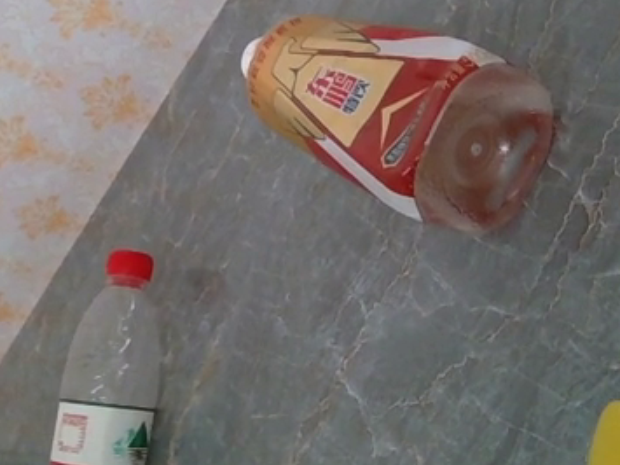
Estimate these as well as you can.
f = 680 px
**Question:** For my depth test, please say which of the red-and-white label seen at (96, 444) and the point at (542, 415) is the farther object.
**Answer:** The red-and-white label seen at (96, 444) is further away.

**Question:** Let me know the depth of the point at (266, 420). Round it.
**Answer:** About 0.37 m.

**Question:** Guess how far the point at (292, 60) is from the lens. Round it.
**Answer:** Estimated at 0.31 m.

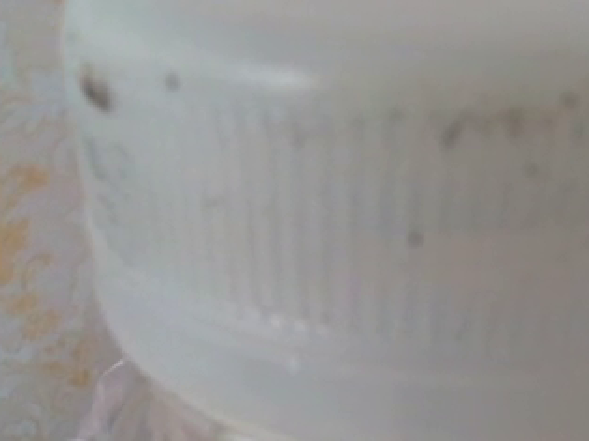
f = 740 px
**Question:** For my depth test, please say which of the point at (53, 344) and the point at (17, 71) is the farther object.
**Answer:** The point at (53, 344) is further away.

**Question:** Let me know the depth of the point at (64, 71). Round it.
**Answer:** About 0.24 m.

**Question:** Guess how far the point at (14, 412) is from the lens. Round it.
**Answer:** Estimated at 0.27 m.

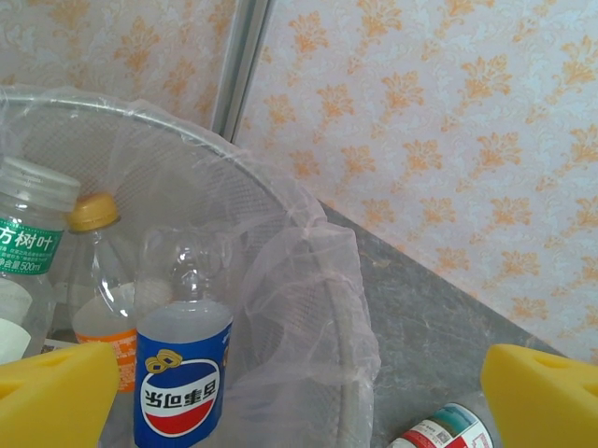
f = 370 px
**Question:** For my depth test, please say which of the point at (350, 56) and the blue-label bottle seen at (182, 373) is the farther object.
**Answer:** The point at (350, 56) is further away.

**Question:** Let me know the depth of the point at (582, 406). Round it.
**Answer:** About 0.06 m.

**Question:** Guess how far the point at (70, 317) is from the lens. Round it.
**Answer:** Estimated at 0.26 m.

